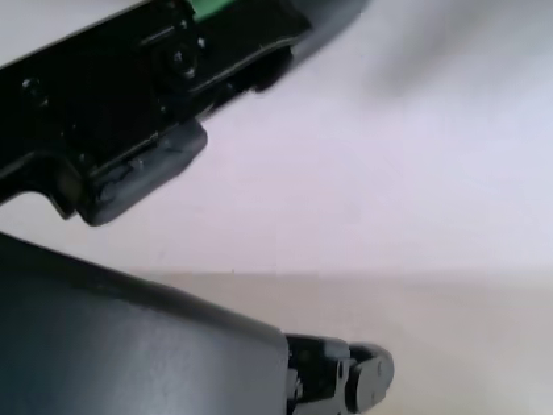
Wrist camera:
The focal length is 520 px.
More than 200 millimetres between the camera and the surface at (436, 83)?
Answer:
Yes.
Say which is nearer to the lens: the surface at (269, 225) or the surface at (477, 15).
Answer:
The surface at (477, 15).
The surface at (466, 307) closer than 400 millimetres to the lens?
Answer:
No.
Need depth of the surface at (41, 30) from the camera. No need to be exact.
Answer:
Approx. 292 millimetres.
I want to know how far the surface at (403, 221) is from the camera. No need to be exact.
Answer:
Approx. 592 millimetres.
